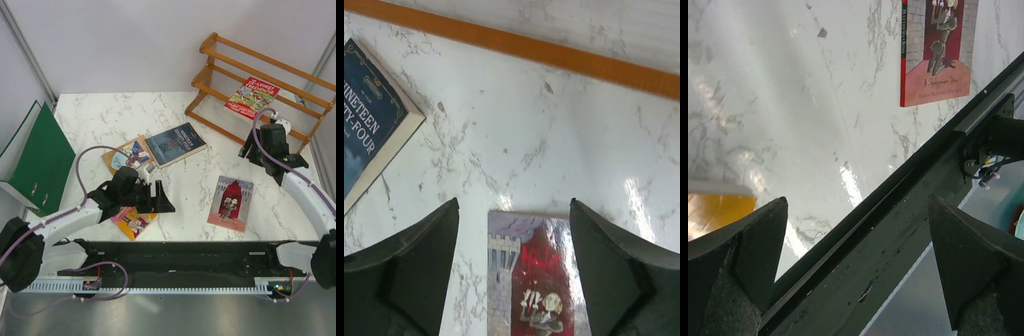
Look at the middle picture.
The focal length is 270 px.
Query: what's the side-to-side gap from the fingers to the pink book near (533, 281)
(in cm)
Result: The left/right displacement of the pink book near (533, 281) relative to the tool tip is 2 centimetres right.
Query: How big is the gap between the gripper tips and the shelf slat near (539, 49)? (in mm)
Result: The shelf slat near (539, 49) is located 179 millimetres from the end effector's fingertips.
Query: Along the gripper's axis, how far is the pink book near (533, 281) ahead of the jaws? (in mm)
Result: Moving straight along its axis, the tool tip reaches the level of the pink book near (533, 281) after 17 millimetres.
